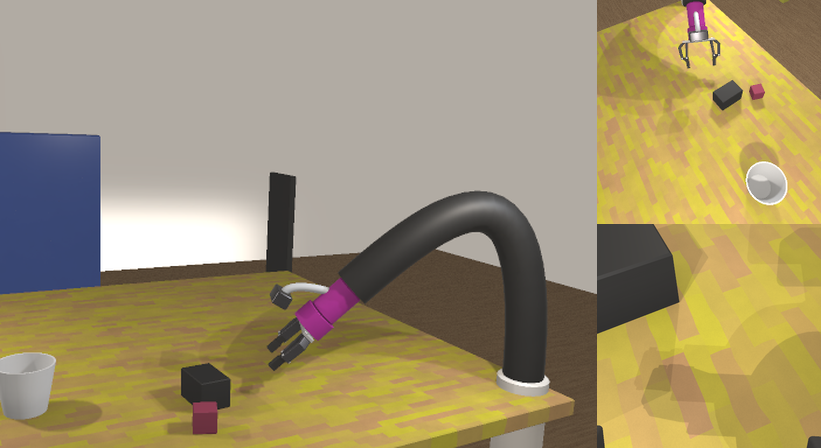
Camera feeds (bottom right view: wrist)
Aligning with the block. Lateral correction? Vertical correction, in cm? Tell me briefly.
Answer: It needs 5.4 centimetres to the left and 5.9 centimetres up.
